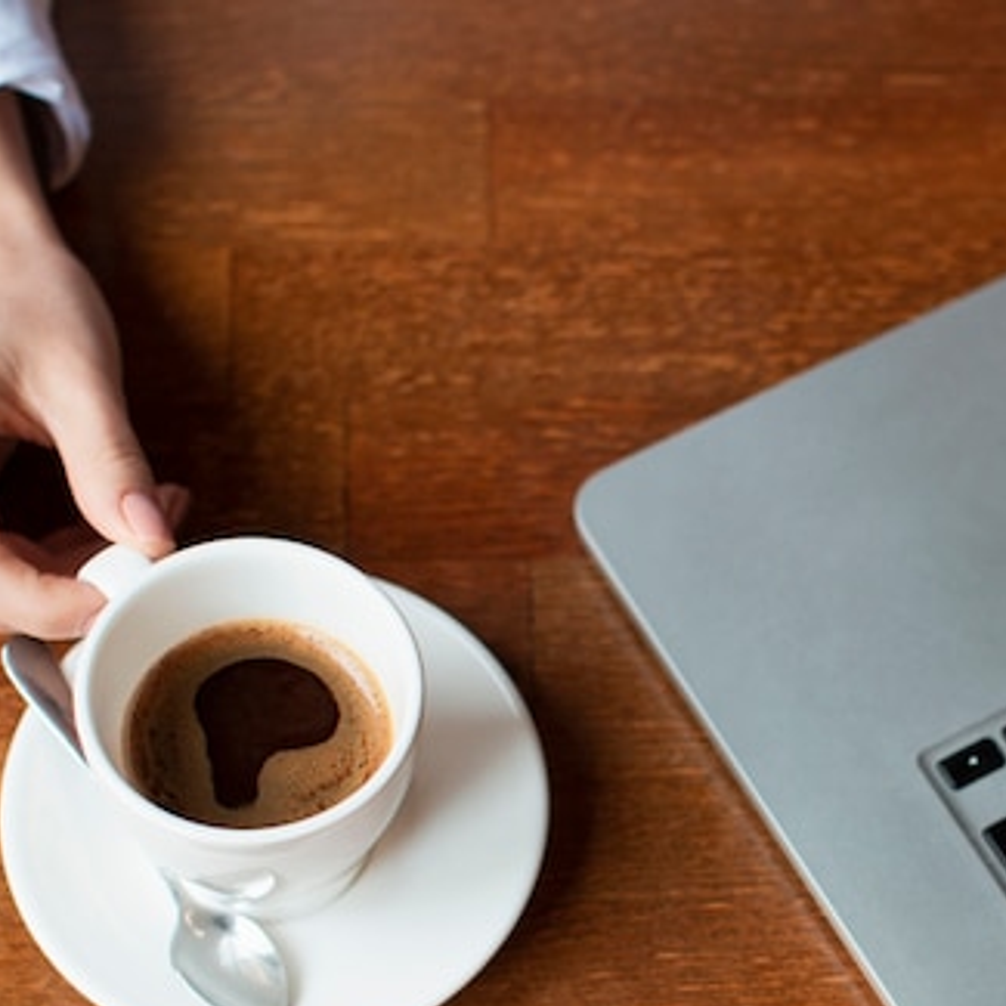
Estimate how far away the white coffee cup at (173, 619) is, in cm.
60.8
